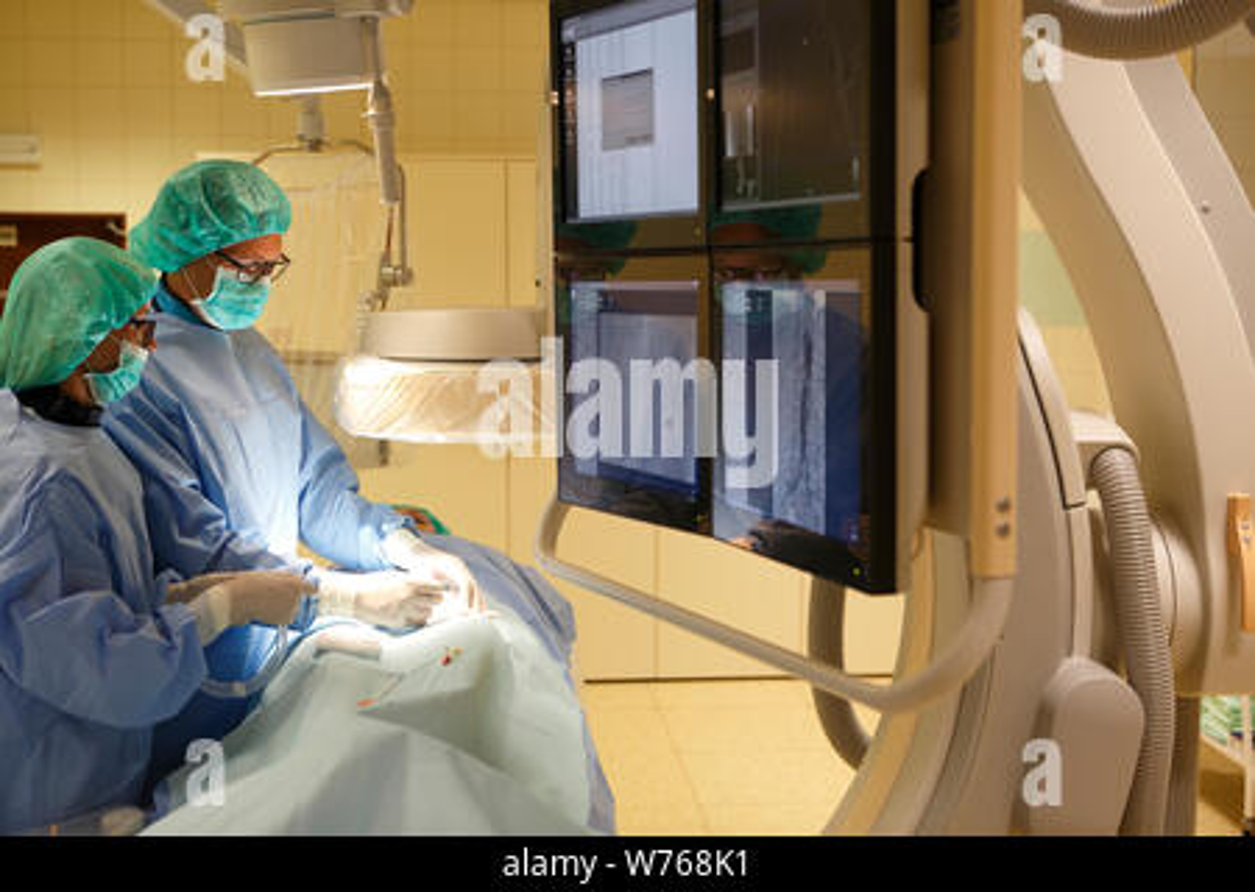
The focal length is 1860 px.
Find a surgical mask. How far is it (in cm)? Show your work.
Pixel: (232, 302)
Opposite edges: (199, 310), (269, 291)
Size in the image = √((269 - 199)² + (310 - 291)²) = 73 px
Physical size ≈ 12.8 cm
Depth = focal length · physical size / size in the image = 1860 · 12.8 / 73 = 326.1 cm
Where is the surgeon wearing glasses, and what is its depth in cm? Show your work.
Pixel: (252, 441)
Opposite edges: (179, 174), (252, 703)
Size in the image = √((252 - 179)² + (703 - 174)²) = 534 px
Physical size ≈ 92.9 cm
Depth = focal length · physical size / size in the image = 1860 · 92.9 / 534 = 323.6 cm
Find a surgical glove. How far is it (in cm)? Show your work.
Pixel: (241, 600)
Opposite edges: (171, 597), (313, 589)
Size in the image = √((313 - 171)² + (597 - 589)²) = 142 px
Physical size ≈ 21.9 cm
Depth = focal length · physical size / size in the image = 1860 · 21.9 / 142 = 286.9 cm
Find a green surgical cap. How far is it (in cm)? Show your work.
Pixel: (210, 213)
Opposite edges: (132, 243), (277, 188)
Size in the image = √((277 - 132)² + (243 - 188)²) = 155 px
Physical size ≈ 26.7 cm
Depth = focal length · physical size / size in the image = 1860 · 26.7 / 155 = 320.4 cm
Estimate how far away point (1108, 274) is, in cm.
251.8
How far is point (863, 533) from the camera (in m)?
2.08
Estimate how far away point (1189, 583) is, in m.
2.48
